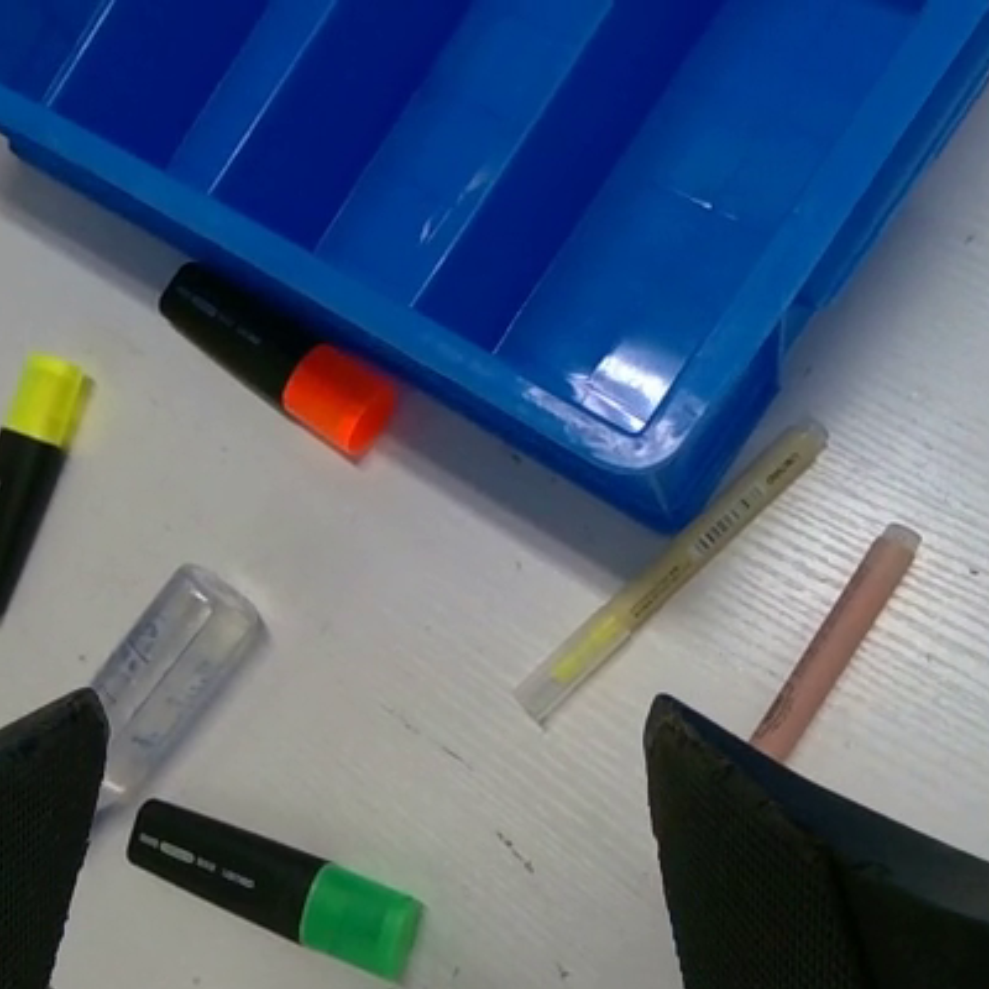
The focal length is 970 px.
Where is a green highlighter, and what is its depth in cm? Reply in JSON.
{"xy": [300, 896], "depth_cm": 30.1}
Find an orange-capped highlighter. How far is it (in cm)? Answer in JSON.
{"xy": [327, 389], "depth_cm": 32.6}
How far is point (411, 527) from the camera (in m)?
0.324
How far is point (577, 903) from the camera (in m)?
0.287
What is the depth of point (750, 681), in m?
0.279
